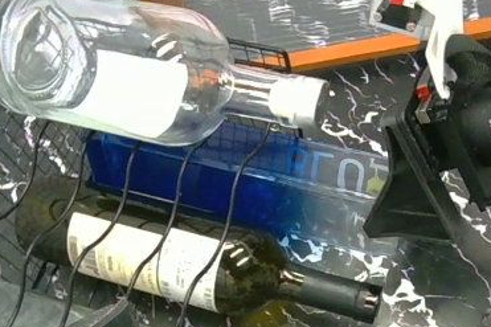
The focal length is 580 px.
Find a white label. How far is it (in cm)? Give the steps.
Pixel: (131, 103)
Opposite edges: (122, 133), (136, 55)
Span in pixels = √((136 − 122)² + (133 − 55)²) = 79 px
Physical span ≈ 5.4 cm
Depth = focal length × physical span / span in pixels = 580 × 5.4 / 79 = 39.6 cm
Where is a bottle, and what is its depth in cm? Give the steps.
Pixel: (107, 64)
Opposite edges: (137, 138), (164, 6)
Span in pixels = √((164 − 137)² + (138 − 6)²) = 135 px
Physical span ≈ 8.9 cm
Depth = focal length × physical span / span in pixels = 580 × 8.9 / 135 = 38.2 cm
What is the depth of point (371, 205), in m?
0.44
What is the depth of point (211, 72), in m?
0.38
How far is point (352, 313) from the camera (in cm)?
41.8
